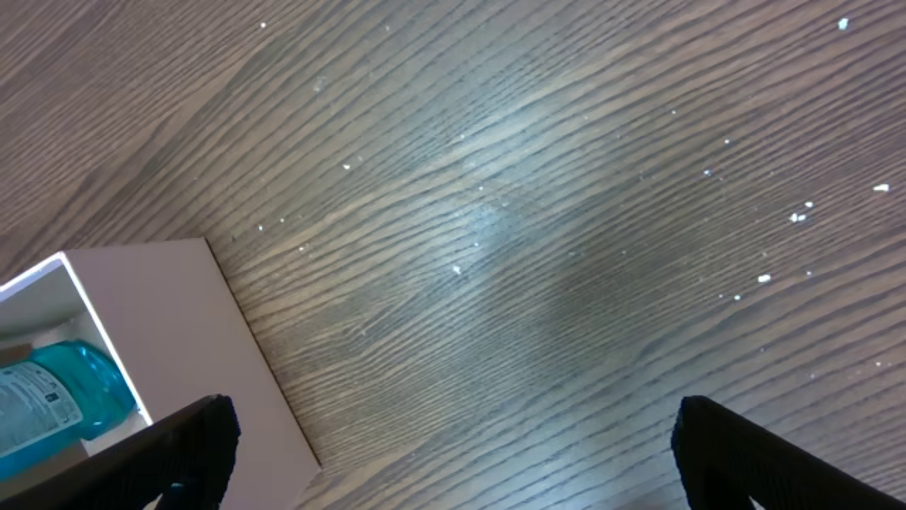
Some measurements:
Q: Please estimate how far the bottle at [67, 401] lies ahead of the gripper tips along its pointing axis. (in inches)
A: 6.5
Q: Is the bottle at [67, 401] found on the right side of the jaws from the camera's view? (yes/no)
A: No.
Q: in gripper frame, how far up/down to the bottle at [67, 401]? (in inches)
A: down by 5.9
